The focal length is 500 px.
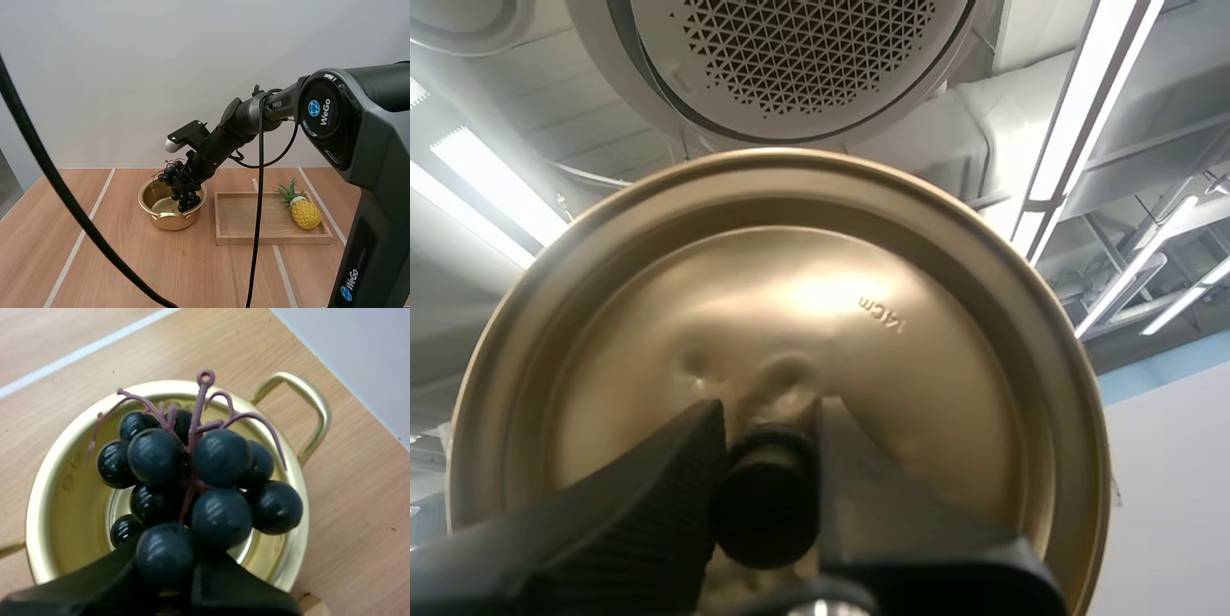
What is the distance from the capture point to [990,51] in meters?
2.045

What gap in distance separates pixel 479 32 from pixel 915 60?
1.189 m

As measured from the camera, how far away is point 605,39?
86.5 centimetres

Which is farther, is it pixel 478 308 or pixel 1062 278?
pixel 1062 278

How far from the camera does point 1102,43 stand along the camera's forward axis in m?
1.418

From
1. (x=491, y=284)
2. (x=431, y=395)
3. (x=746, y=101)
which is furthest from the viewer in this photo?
(x=431, y=395)

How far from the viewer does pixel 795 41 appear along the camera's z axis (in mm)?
998

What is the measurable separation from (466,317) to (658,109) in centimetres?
234.2

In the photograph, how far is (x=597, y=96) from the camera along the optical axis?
78.05 inches

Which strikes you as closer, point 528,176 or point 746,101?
point 746,101

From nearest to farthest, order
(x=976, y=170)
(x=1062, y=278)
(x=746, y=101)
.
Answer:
1. (x=746, y=101)
2. (x=976, y=170)
3. (x=1062, y=278)

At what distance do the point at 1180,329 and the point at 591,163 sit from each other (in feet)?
17.609

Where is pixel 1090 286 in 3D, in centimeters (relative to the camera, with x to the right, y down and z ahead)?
(224.6, -17.0, 427.2)

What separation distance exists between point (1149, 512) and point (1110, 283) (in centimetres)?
379.2

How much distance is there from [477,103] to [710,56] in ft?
3.879

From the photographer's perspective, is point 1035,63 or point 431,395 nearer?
point 1035,63

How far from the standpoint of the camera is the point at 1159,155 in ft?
7.940

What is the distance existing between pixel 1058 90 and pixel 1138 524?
2.077 meters

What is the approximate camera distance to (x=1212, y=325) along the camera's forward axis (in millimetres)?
4846

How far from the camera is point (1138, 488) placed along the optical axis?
48.6cm

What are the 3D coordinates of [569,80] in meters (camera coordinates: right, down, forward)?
(-0.990, -0.863, 1.883)

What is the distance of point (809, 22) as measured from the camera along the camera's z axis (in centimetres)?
97.0

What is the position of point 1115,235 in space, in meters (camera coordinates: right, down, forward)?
(2.220, -0.551, 3.837)
